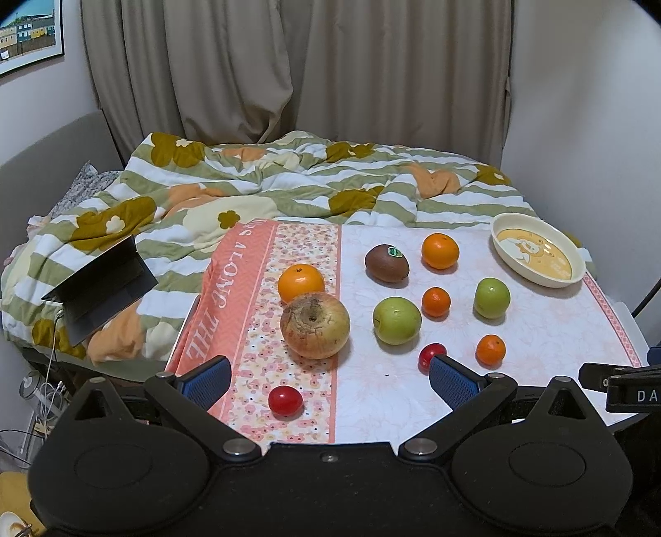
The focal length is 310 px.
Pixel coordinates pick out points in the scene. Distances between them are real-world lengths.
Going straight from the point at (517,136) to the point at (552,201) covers 414 millimetres.
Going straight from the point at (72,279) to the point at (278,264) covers 581 millimetres.
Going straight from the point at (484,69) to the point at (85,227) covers 1856 millimetres.
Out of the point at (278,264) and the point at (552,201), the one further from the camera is the point at (552,201).
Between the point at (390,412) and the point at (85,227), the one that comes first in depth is the point at (390,412).
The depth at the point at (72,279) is 575 millimetres.
